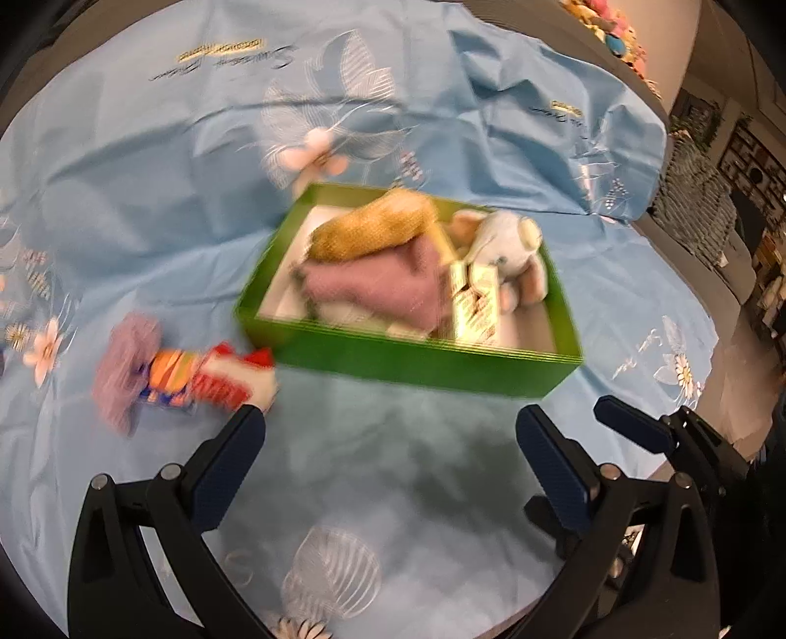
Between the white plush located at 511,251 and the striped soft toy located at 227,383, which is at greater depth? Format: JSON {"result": "white plush"}
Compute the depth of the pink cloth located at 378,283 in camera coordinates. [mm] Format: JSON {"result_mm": 214}
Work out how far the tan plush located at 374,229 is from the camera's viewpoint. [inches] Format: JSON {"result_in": 8.4}
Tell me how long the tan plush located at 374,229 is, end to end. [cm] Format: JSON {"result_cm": 10.6}
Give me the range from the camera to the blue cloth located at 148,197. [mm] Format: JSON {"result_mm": 236}
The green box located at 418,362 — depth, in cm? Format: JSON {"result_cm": 21.8}
